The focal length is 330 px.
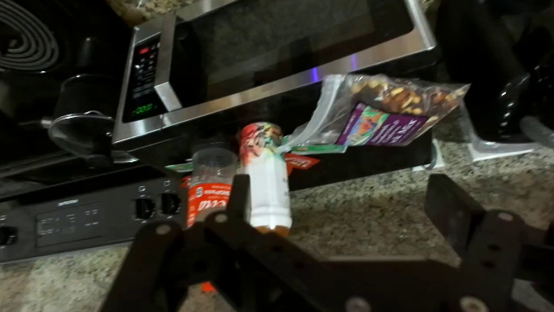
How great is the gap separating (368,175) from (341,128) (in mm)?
296

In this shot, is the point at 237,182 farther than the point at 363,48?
No

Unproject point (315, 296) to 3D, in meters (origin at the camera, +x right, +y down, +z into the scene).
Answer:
(0.009, 0.031, 0.072)

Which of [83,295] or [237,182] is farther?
[83,295]

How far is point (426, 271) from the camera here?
92 millimetres

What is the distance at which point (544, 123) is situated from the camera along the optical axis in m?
0.456

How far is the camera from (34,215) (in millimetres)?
922

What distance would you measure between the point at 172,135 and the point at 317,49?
0.250 metres

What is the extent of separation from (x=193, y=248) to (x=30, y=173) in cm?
122.1

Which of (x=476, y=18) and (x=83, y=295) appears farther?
(x=83, y=295)

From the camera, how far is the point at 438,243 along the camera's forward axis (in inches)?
26.19

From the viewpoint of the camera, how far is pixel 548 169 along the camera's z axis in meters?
0.661

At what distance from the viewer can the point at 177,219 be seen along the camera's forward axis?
784 mm

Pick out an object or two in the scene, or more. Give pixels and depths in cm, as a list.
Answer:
- snack pouch (392, 106): 38.2 cm
- bottle (211, 191): 42.7 cm

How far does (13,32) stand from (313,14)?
1.731 feet

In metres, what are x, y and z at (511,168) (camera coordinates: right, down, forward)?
(0.495, 0.026, 0.683)

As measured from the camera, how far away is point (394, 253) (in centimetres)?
68.3

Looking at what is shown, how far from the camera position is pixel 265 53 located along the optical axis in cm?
48.8
